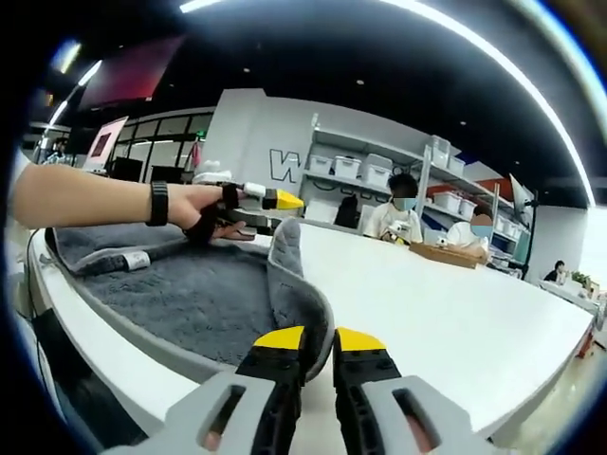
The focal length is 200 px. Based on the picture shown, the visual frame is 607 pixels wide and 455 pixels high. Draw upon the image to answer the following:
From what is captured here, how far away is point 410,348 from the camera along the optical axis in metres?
0.156

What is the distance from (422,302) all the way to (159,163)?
4943 mm

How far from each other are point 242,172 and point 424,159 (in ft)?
8.291

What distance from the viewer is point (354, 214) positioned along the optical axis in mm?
2540

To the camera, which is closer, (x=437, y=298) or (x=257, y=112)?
(x=437, y=298)

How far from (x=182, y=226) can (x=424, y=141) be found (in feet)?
11.749

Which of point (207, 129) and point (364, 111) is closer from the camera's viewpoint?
point (364, 111)

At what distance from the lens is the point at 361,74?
6.099 ft

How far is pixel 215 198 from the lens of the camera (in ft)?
0.835

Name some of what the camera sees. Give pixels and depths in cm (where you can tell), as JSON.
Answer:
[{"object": "white table", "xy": [446, 303], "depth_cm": 28.9}, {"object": "black wristband", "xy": [157, 202], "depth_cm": 17.8}, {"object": "dark grey towel", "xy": [191, 295], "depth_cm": 16.2}, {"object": "wooden tray", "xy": [450, 254], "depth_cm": 80.6}, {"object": "ridge", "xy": [288, 262]}]

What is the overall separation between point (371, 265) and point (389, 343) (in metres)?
0.327

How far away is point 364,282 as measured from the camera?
0.342 m

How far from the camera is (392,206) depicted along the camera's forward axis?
5.040 ft

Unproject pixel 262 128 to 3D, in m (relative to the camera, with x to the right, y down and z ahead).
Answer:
(-0.793, -1.660, 2.689)

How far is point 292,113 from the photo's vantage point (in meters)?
2.678

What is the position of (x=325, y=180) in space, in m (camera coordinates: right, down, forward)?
(0.162, -0.764, 2.667)

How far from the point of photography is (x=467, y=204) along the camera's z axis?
2.237 metres
